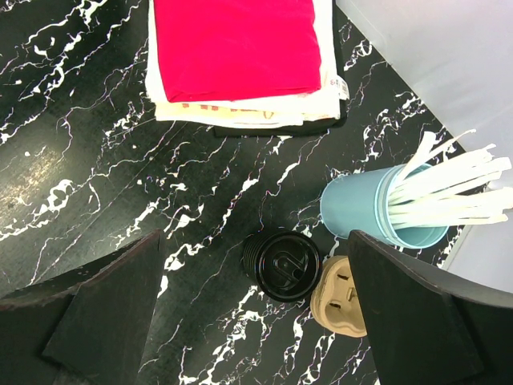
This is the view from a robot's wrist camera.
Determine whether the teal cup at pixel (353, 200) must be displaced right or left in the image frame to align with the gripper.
left
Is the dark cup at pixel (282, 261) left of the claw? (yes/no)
no
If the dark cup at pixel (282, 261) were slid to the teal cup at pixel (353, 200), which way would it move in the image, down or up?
up
